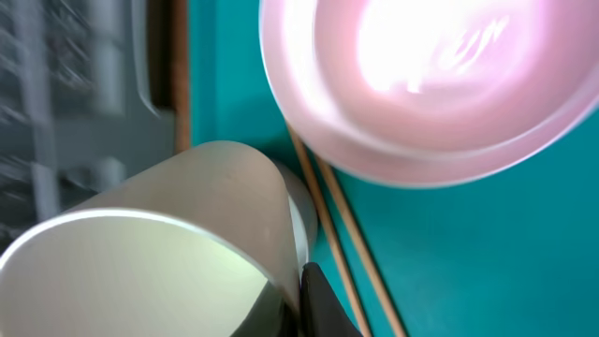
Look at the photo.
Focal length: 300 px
| the surface at column 454, row 104 distance from viewpoint (inches) | 6.9 |
| the surface at column 322, row 184 distance from viewpoint (inches) | 8.8 |
| the surface at column 95, row 79 distance from viewpoint (inches) | 8.4 |
| the surface at column 192, row 89 distance from viewpoint (inches) | 9.6 |
| the surface at column 108, row 265 distance from viewpoint (inches) | 3.8 |
| the surface at column 278, row 127 distance from viewpoint (inches) | 9.1 |
| estimated 3D distance, the surface at column 192, row 89 to the surface at column 454, row 104 (inches) | 7.5 |
